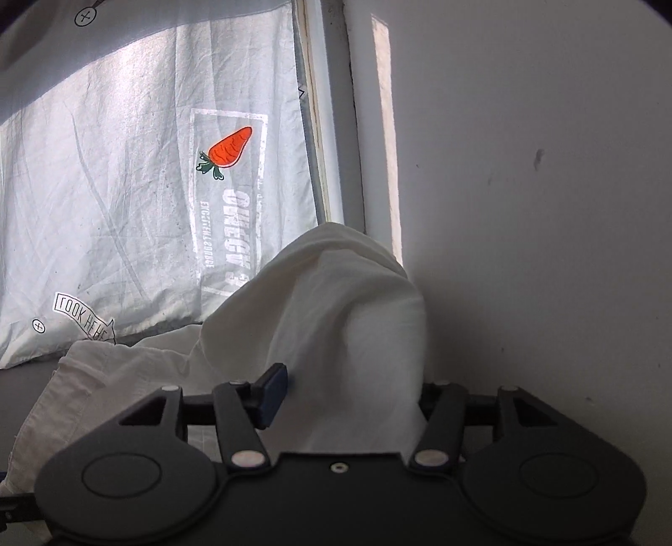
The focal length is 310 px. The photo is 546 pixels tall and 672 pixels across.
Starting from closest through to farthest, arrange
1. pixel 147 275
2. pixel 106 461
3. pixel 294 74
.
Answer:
pixel 106 461 < pixel 294 74 < pixel 147 275

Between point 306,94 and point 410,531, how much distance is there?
0.309 m

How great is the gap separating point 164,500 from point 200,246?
323 mm

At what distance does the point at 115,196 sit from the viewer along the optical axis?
273 mm

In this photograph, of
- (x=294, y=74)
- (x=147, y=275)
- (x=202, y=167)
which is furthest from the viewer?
(x=147, y=275)

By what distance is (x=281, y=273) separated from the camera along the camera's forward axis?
16.1 centimetres

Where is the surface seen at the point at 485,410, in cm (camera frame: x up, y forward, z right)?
(-3.7, 8.4, 4.4)

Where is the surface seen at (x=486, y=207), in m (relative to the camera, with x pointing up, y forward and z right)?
(0.046, 0.157, 0.080)

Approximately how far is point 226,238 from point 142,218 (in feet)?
0.351

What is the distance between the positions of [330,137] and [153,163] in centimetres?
19.0

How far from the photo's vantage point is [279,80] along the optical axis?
0.761ft

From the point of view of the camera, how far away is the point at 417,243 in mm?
247

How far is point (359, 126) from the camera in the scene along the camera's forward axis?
0.286 meters

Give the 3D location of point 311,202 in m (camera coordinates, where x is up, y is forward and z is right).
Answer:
(0.093, 0.317, -0.032)

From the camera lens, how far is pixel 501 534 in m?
0.034

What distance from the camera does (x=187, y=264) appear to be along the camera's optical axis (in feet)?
1.087

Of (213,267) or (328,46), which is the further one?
(213,267)

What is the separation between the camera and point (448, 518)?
0.039m

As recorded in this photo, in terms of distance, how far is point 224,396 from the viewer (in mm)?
86

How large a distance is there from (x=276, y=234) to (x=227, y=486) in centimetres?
29.7

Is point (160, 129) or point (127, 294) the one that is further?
point (127, 294)

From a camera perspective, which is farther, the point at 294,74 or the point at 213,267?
the point at 213,267

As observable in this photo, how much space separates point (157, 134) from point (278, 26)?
160 millimetres
